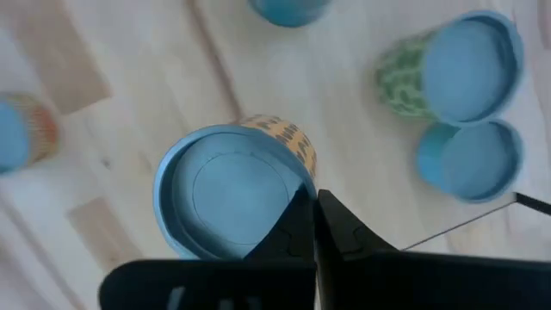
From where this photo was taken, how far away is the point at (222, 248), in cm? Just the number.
12.0
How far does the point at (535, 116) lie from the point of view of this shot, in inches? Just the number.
11.4
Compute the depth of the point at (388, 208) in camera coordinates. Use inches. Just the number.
9.5
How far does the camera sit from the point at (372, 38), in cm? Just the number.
20.8
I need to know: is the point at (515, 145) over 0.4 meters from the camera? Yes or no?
no
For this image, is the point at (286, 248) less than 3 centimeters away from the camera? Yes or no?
no
